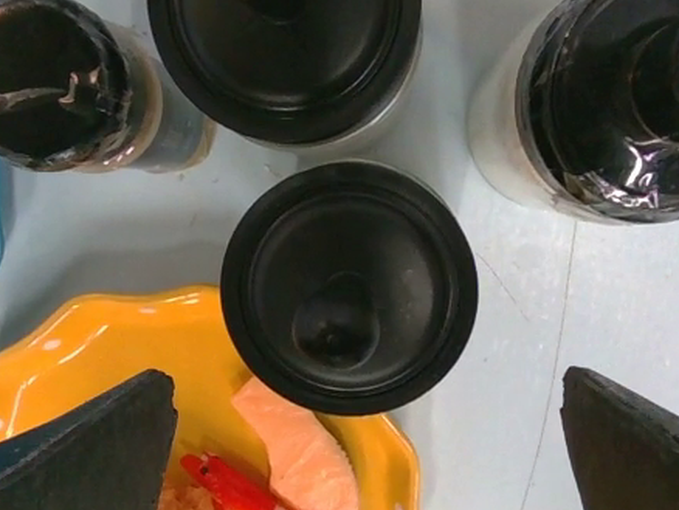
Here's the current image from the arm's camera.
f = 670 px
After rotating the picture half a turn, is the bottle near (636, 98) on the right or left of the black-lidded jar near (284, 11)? left
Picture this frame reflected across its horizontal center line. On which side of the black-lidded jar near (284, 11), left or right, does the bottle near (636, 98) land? right
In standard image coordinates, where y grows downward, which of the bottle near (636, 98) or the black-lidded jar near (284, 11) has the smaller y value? the black-lidded jar
